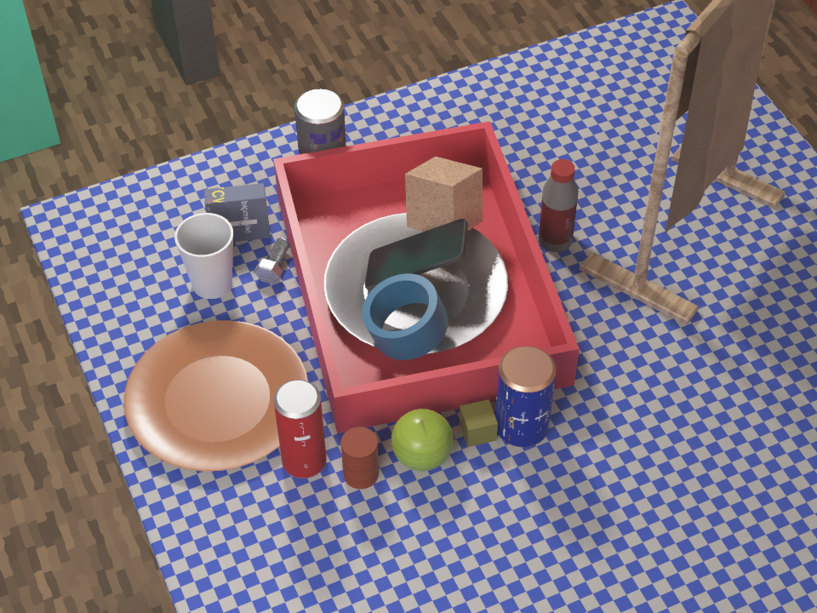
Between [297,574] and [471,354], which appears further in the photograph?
[471,354]

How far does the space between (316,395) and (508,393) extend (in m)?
0.222

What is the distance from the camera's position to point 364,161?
6.572 feet

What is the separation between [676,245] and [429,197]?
1.127ft

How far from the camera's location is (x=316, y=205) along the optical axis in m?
2.019

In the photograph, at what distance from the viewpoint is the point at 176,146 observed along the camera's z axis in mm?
3116

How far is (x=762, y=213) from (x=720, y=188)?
0.227ft

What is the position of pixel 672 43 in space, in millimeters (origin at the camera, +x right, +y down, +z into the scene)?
(398, -395, 2224)

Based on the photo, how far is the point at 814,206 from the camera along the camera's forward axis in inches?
79.38

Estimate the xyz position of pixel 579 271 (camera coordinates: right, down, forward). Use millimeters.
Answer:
(226, -47, 1947)

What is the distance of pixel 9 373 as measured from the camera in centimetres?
275.1

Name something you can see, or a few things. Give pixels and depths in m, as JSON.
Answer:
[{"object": "can", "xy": [524, 396], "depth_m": 1.689}, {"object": "bolt", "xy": [272, 262], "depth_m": 1.919}]

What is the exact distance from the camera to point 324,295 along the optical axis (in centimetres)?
192.1

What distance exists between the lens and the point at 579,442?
178.0 cm

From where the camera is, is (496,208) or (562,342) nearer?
(562,342)

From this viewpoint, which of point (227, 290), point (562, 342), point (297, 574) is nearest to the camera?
point (297, 574)

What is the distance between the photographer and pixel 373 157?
2.002 meters

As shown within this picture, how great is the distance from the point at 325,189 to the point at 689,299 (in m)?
0.514
